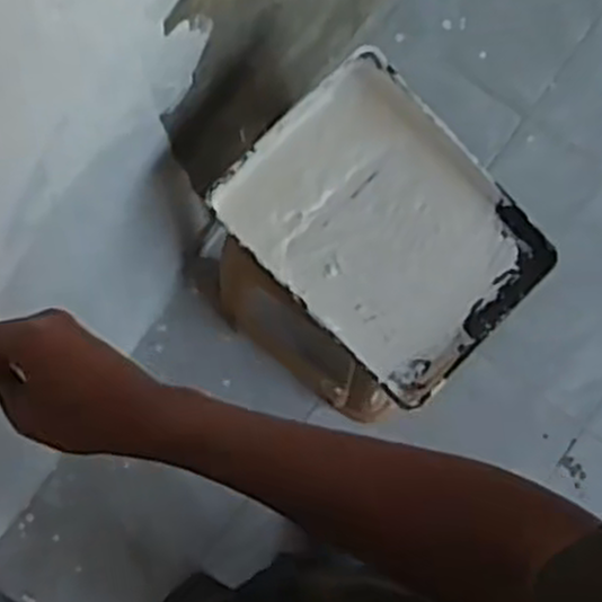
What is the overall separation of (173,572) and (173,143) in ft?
2.318

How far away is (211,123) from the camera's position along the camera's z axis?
115.4cm

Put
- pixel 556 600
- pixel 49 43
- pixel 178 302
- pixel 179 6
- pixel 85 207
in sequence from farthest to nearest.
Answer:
pixel 178 302, pixel 85 207, pixel 179 6, pixel 49 43, pixel 556 600

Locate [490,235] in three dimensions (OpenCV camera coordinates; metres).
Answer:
(0.233, -0.080, 1.084)

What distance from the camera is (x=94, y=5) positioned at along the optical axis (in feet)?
2.418

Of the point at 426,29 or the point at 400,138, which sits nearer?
the point at 400,138

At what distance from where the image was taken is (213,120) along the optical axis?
115.5 cm

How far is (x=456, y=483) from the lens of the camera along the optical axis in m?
0.462

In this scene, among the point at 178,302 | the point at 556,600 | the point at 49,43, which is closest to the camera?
the point at 556,600

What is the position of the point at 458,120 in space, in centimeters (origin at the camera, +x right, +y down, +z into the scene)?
(28.0, -31.8, 159.0)

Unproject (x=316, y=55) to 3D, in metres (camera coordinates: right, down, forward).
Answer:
(0.024, -0.362, 1.353)

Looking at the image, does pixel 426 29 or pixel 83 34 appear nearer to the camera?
pixel 83 34

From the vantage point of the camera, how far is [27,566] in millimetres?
1435

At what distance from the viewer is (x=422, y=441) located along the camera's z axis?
4.856 feet

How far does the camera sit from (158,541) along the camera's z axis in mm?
1428

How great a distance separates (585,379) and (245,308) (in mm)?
588

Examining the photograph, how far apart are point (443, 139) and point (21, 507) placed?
2.944 ft

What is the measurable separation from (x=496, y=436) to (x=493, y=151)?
502mm

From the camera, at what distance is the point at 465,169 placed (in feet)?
3.525

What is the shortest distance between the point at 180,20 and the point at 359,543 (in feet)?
1.945

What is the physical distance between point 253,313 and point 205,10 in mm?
516

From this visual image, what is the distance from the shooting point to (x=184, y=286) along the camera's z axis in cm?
150.4
